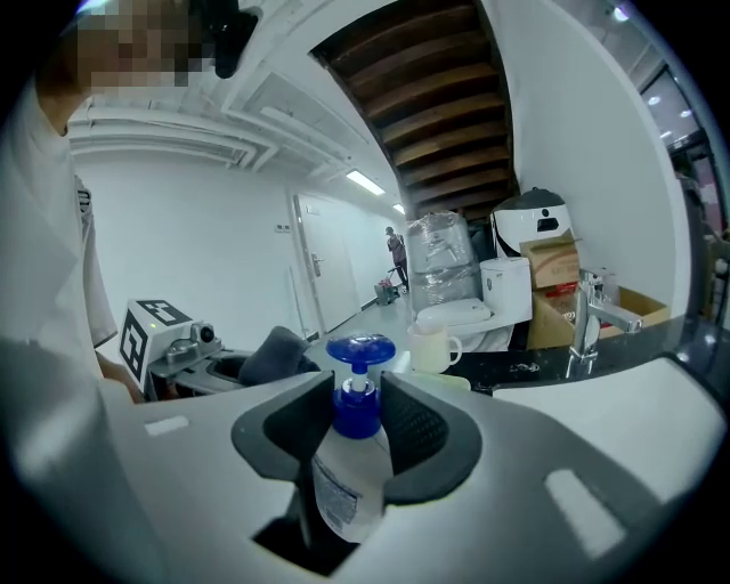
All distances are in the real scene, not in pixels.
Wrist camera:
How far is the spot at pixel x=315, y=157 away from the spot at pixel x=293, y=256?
approximately 1.39 m
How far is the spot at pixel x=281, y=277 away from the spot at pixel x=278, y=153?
approximately 1.59 m
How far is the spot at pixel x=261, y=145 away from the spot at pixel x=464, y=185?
approximately 2.24 m
